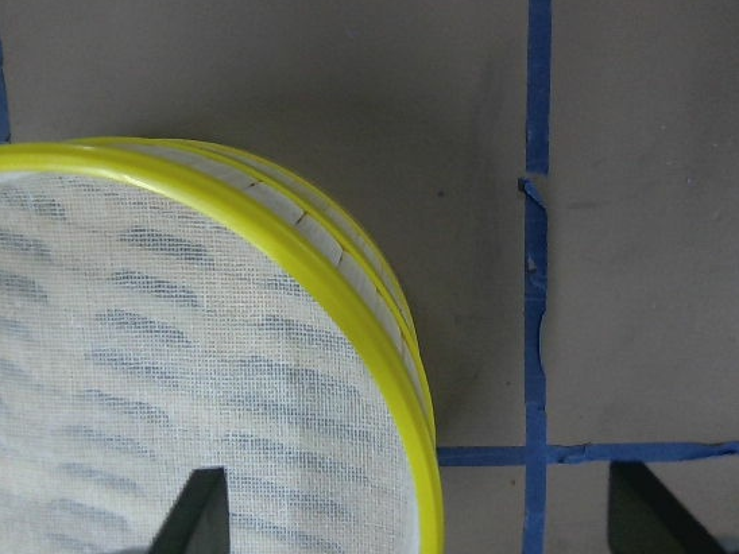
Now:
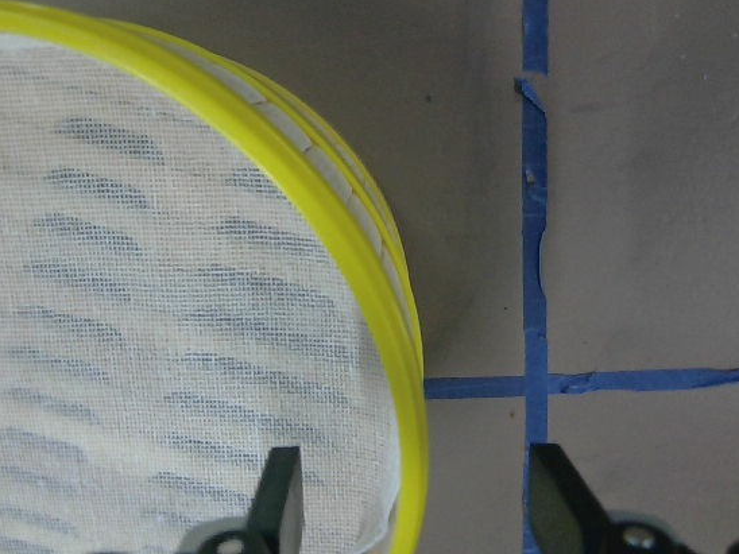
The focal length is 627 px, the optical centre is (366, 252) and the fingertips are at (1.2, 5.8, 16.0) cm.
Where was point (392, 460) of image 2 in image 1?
[408, 534]
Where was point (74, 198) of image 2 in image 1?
[134, 297]
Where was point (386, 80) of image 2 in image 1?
[403, 177]
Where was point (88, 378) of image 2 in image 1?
[136, 455]
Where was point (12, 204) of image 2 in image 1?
[78, 300]
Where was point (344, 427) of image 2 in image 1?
[365, 504]
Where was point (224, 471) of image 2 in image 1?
[255, 541]
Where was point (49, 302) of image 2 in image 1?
[105, 387]
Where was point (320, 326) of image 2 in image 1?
[346, 413]
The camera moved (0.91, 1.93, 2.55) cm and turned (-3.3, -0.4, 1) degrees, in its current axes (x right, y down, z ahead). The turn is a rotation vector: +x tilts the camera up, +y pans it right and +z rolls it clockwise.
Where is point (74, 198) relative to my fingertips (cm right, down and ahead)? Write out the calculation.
In image 1: (134, 297)
Lens distortion: small
Without the rotation = (134, 297) rotated by (3.3, 0.4, -1) degrees = (140, 265)
Shift in y = 265 − 198 = 67 px
Pixels from centre = 265 − 252 = 13 px
Depth = (focal length × move down − pixels from centre × move ahead) / shift = (627 × 1.93 − 13 × 2.55) / 67 = (1210.11 − 33.15) / 67 = 1176.96 / 67 = 17.6 cm
Right of the camera = (x − centre x) × depth / focal length = (74 − 366) × 17.6 / 627 = -8.2 cm
Down from the camera = (y − centre y) × depth / focal length = (198 − 252) × 17.6 / 627 = -1.5 cm
Offset = (right, down, depth) − fingertips = (-8.2, -1.5, 17.6) − (1.2, 5.8, 16.0) = (-9.4, -7.3, 1.6) cm
Is that point where the fingertips would close? no
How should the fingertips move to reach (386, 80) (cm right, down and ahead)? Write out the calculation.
In image 1: (403, 177)
Lens distortion: small
Without the rotation = (403, 177) rotated by (3.3, 0.4, -1) degrees = (406, 139)
Shift in y = 139 − 80 = 59 px
Pixels from centre = 139 − 252 = -113 px
Depth = (focal length × move down − pixels from centre × move ahead) / shift = (627 × 1.93 − (-113) × 2.55) / 59 = (1210.11 − (-288.15)) / 59 = 1498.26 / 59 = 25.4 cm
Right of the camera = (x − centre x) × depth / focal length = (386 − 366) × 25.4 / 627 = 0.8 cm
Down from the camera = (y − centre y) × depth / focal length = (80 − 252) × 25.4 / 627 = -7.0 cm
Offset = (right, down, depth) − fingertips = (0.8, -7.0, 25.4) − (1.2, 5.8, 16.0) = (-0.4, -12.8, 9.4) cm
Is that point where the fingertips would close? no
